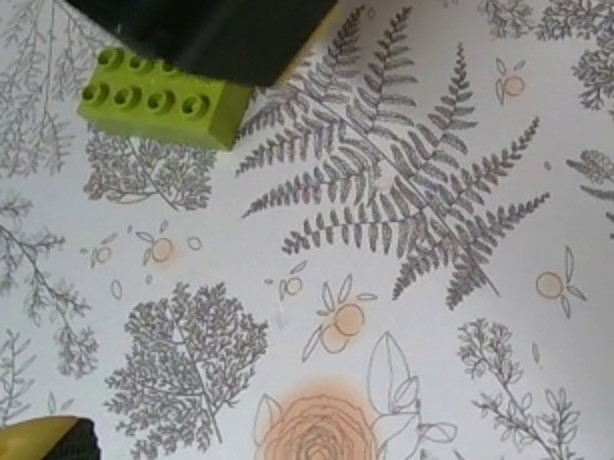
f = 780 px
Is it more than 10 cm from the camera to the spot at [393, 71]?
Yep

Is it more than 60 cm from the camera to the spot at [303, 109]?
Nope

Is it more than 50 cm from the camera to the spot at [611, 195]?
Nope

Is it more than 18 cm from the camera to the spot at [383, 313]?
Yep

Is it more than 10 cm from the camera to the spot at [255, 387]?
Yep

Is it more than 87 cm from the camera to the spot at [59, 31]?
Nope

